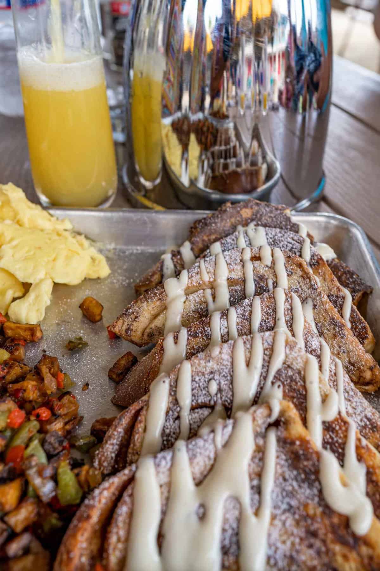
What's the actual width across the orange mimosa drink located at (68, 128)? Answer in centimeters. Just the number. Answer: 5.5
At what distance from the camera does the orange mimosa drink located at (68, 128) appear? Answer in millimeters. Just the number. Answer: 486
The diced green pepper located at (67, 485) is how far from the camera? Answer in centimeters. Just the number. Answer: 31.9
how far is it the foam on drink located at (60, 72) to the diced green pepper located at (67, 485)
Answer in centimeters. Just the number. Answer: 26.1
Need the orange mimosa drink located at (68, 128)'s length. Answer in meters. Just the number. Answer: 0.101
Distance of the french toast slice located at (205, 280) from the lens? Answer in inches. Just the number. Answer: 15.9
